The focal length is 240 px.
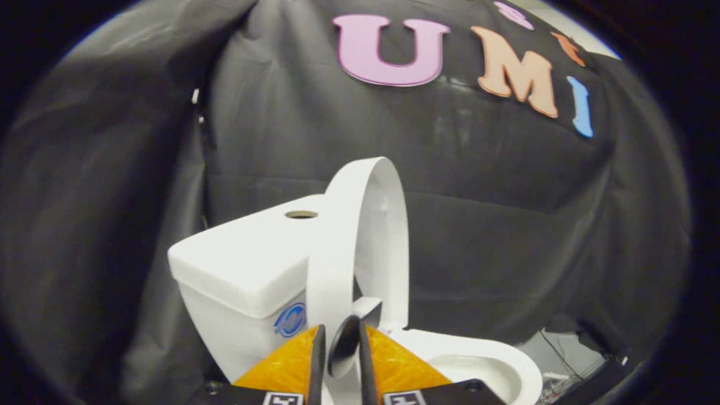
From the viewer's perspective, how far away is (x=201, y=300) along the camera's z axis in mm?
168

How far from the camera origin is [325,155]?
64.3cm

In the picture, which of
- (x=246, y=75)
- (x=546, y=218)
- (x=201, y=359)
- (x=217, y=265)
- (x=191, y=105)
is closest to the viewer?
(x=217, y=265)

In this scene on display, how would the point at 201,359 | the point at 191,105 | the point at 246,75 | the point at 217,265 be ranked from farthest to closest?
the point at 246,75 → the point at 191,105 → the point at 201,359 → the point at 217,265

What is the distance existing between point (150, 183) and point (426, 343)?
74.0 centimetres

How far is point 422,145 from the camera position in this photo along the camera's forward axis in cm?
65.2

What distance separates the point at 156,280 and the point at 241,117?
0.534 m

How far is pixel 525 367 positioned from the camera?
0.308m

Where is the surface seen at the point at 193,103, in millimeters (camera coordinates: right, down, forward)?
(-439, -337, 486)

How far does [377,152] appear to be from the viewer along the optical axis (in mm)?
652

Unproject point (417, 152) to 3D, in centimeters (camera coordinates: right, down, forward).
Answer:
(16.3, -16.3, 65.5)

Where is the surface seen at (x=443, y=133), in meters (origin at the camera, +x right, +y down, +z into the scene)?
(0.239, -0.233, 0.642)

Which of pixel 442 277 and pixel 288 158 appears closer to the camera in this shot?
pixel 288 158

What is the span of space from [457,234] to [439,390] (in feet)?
2.305

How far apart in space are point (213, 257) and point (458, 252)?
0.707 metres

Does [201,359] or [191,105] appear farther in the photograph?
[191,105]

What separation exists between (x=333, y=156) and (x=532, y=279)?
3.026ft

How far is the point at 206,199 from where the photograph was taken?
2.003 feet

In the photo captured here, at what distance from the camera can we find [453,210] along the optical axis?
0.688 meters

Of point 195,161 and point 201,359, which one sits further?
point 195,161

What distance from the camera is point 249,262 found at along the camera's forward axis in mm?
167

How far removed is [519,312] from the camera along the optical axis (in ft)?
2.504

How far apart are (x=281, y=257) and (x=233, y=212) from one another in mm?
544
